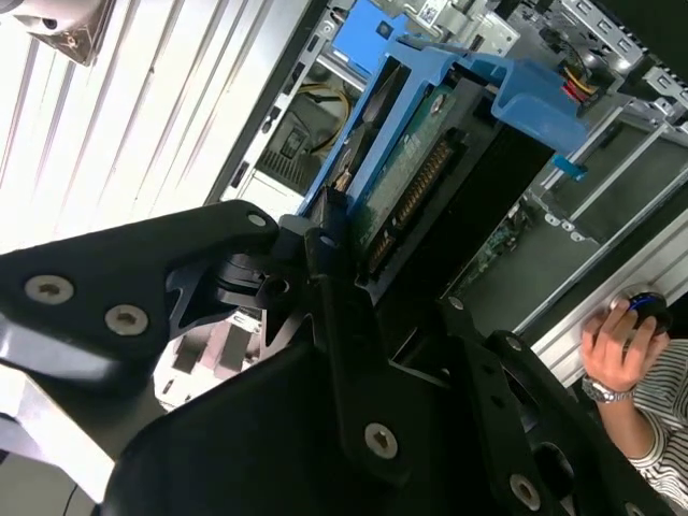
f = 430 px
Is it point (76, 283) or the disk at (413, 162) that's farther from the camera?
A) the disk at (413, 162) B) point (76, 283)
A) the disk at (413, 162)
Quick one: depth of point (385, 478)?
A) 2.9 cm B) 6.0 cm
B) 6.0 cm
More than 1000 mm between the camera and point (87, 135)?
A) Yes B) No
B) No
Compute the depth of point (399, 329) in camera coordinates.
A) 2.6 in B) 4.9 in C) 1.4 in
B) 4.9 in
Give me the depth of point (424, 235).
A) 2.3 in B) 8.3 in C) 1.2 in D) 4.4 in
D) 4.4 in
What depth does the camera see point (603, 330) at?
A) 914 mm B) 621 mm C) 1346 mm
B) 621 mm
